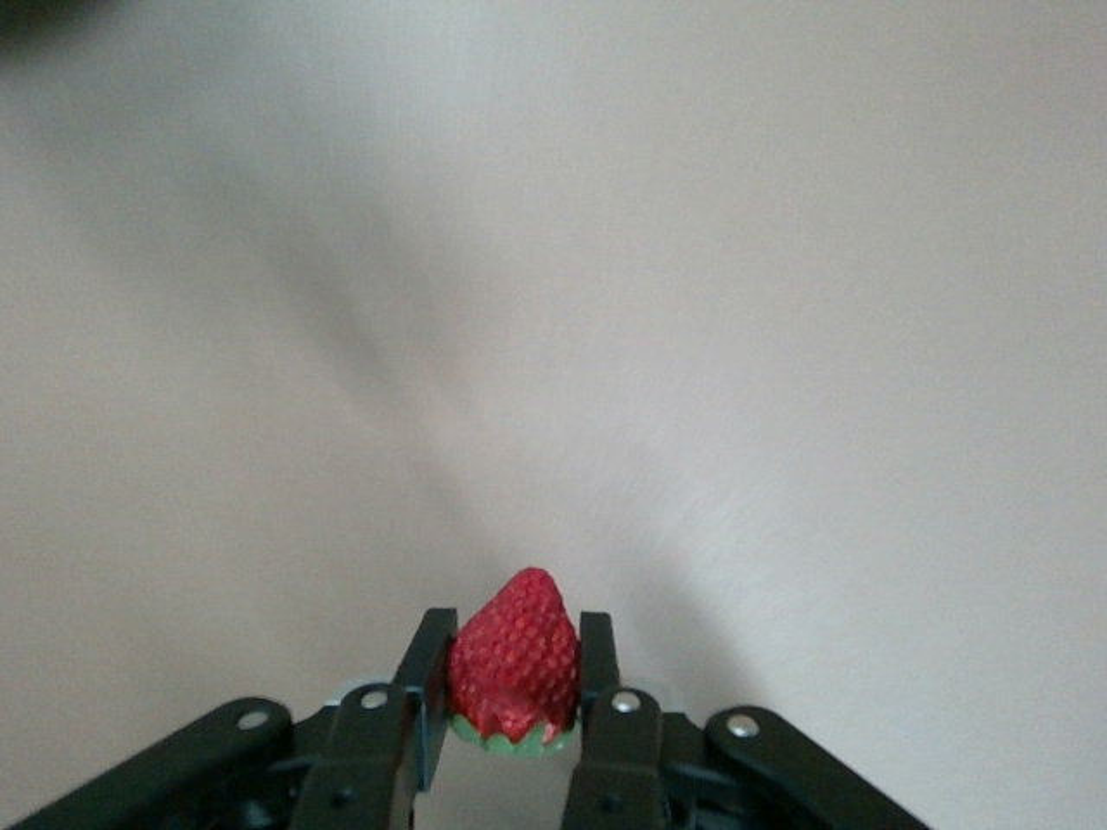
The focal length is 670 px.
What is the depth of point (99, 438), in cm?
25.5
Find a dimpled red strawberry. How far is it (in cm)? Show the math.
Position in the image: (516, 652)
Edges: (513, 578), (513, 751)
Size in pixels = 751 − 578 = 173 px
Real size ≈ 3.8 cm
Depth = focal length × real size / size in pixels = 670 × 3.8 / 173 = 14.7 cm
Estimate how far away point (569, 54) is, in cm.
23.8
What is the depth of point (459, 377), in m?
0.26
